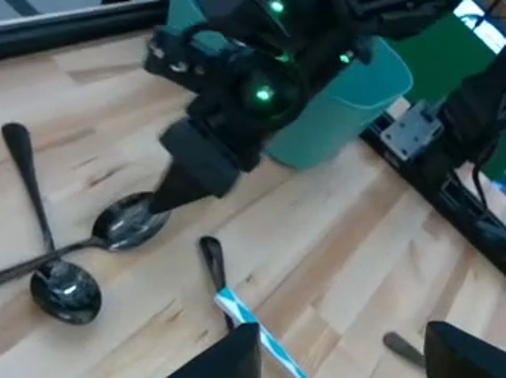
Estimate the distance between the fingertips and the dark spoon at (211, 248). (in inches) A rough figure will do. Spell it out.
Thirteen inches.

